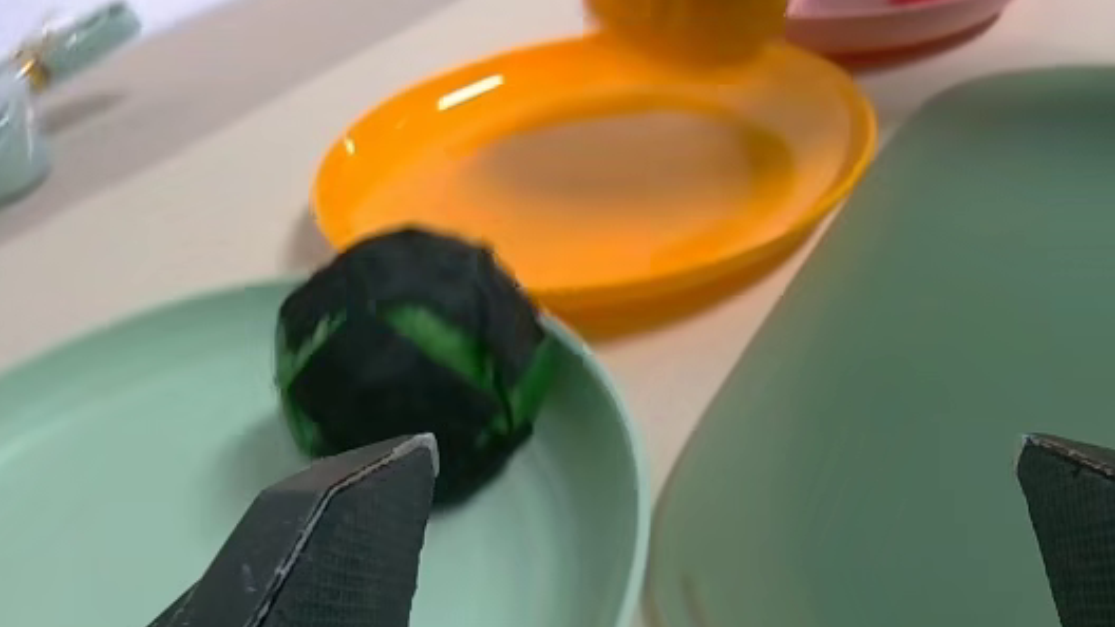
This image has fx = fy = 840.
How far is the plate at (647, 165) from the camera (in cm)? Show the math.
Actual size: about 18.6 cm
Endpoints: (324, 230), (873, 121)
Size in pixels = sqrt((873 - 324)^2 + (230 - 121)^2) = 560 px
Distance from the camera = focal length * actual size / size in pixels = 840 * 18.6 / 560 = 27.9 cm
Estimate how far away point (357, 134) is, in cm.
31.6
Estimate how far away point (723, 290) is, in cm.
24.8
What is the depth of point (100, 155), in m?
0.395
